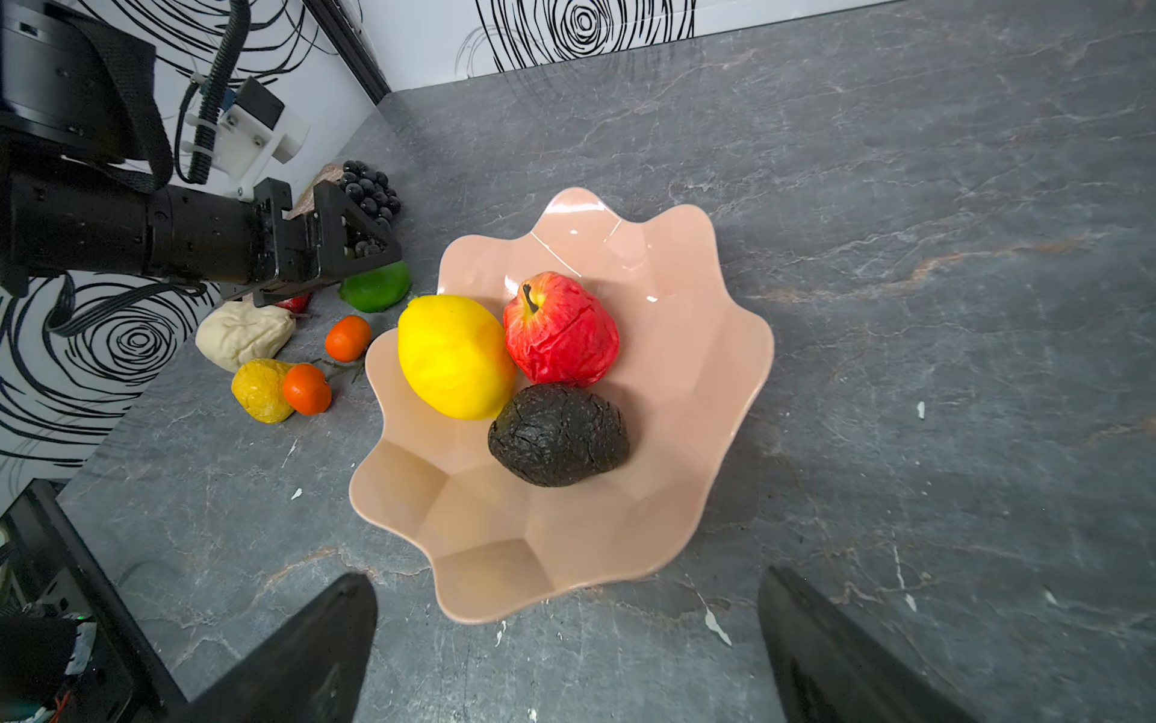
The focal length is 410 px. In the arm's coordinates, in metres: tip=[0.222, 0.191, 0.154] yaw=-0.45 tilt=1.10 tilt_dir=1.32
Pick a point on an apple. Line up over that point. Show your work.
Apple: at (560, 325)
Where the gripper would land: (664, 621)
Gap right in the picture ≈ -0.028 m
Gap up in the picture ≈ 0.136 m
Picture right, in the arm's axes = (cos(yaw), sin(yaw)) = (cos(-0.45), sin(-0.45)) = (0.900, -0.435)
Picture up, in the arm's axes = (-sin(yaw), cos(yaw)) = (0.435, 0.900)
Move = gap right · picture right + gap up · picture up = -0.028 · (0.900, -0.435) + 0.136 · (0.435, 0.900) = (0.034, 0.135) m
Goal = tip + move = (0.222, 0.191) + (0.034, 0.135) = (0.256, 0.326) m
Distance to move = √(0.034² + 0.135²) = 0.139 m
Lined up before the move (within 0.02 m)? 0.139 ≥ 0.02, so no
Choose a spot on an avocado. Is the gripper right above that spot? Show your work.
Avocado: at (560, 440)
Where the gripper would land: (664, 621)
Gap right in the picture ≈ -0.034 m
Gap up in the picture ≈ 0.075 m
Picture right, in the arm's axes = (cos(yaw), sin(yaw)) = (cos(-0.45), sin(-0.45)) = (0.900, -0.435)
Picture up, in the arm's axes = (-sin(yaw), cos(yaw)) = (0.435, 0.900)
Move = gap right · picture right + gap up · picture up = -0.034 · (0.900, -0.435) + 0.075 · (0.435, 0.900) = (0.002, 0.082) m
Goal = tip + move = (0.222, 0.191) + (0.002, 0.082) = (0.224, 0.273) m
Distance to move = √(0.002² + 0.082²) = 0.082 m
Lined up (within 0.02 m)? 0.082 ≥ 0.02, so no
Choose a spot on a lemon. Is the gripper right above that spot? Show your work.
Lemon: at (459, 370)
Where the gripper would land: (664, 621)
Gap right in the picture ≈ -0.093 m
Gap up in the picture ≈ 0.121 m
Picture right, in the arm's axes = (cos(yaw), sin(yaw)) = (cos(-0.45), sin(-0.45)) = (0.900, -0.435)
Picture up, in the arm's axes = (-sin(yaw), cos(yaw)) = (0.435, 0.900)
Move = gap right · picture right + gap up · picture up = -0.093 · (0.900, -0.435) + 0.121 · (0.435, 0.900) = (-0.031, 0.149) m
Goal = tip + move = (0.222, 0.191) + (-0.031, 0.149) = (0.191, 0.340) m
Distance to move = √((-0.031)² + 0.149²) = 0.152 m
Lined up (within 0.02 m)? 0.152 ≥ 0.02, so no
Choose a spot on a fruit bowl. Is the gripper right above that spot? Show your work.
Fruit bowl: at (515, 543)
Where the gripper would land: (664, 621)
Gap right in the picture ≈ -0.070 m
Gap up in the picture ≈ 0.035 m
Picture right, in the arm's axes = (cos(yaw), sin(yaw)) = (cos(-0.45), sin(-0.45)) = (0.900, -0.435)
Picture up, in the arm's axes = (-sin(yaw), cos(yaw)) = (0.435, 0.900)
Move = gap right · picture right + gap up · picture up = -0.070 · (0.900, -0.435) + 0.035 · (0.435, 0.900) = (-0.048, 0.062) m
Goal = tip + move = (0.222, 0.191) + (-0.048, 0.062) = (0.174, 0.253) m
Distance to move = √((-0.048)² + 0.062²) = 0.078 m
Lined up (within 0.02 m)? 0.078 ≥ 0.02, so no
